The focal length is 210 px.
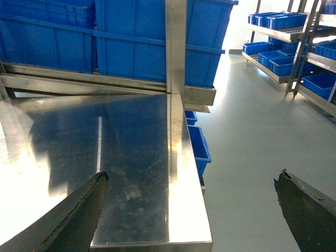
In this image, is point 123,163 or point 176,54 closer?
point 123,163

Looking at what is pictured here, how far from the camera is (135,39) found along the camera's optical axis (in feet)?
2.39

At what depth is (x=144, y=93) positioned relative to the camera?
2.568 feet

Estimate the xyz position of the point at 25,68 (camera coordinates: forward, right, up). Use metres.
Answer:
(0.744, -0.531, 0.223)

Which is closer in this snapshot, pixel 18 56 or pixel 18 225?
pixel 18 225

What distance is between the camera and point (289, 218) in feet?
0.29

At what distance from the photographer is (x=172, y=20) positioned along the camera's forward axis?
63.6 centimetres

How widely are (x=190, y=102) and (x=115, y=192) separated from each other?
55.8cm

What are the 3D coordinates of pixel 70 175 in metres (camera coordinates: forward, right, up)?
(0.400, -0.195, -0.087)

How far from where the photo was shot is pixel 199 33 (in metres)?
0.74

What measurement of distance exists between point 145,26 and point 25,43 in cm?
47.1

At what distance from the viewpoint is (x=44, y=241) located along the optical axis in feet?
0.21

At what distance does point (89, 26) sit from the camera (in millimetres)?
780

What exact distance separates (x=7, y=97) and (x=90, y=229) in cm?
87.4

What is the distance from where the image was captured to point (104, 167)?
1.387 feet

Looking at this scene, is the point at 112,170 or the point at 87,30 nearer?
the point at 112,170

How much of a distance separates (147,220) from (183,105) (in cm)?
44.2
